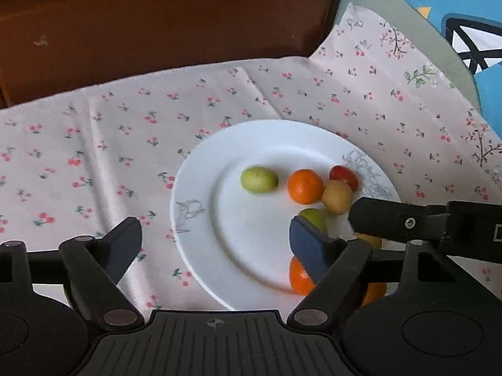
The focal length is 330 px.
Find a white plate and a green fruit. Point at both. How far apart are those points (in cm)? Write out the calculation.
White plate: pixel (231, 235), depth: about 23.8 cm
Green fruit: pixel (258, 180), depth: about 26.3 cm
Gap in the image plane: about 4.5 cm
Depth gap = 26.3 - 23.8 = 2.5 cm
Total distance = sqrt(gap in the image plane^2 + depth gap^2) = sqrt(4.5^2 + 2.5^2) = 5.1 cm
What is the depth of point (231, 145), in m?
0.295
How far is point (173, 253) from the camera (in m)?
0.229
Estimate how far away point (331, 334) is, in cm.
5.7
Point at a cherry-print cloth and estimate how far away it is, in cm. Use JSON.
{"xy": [42, 172], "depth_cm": 26.3}
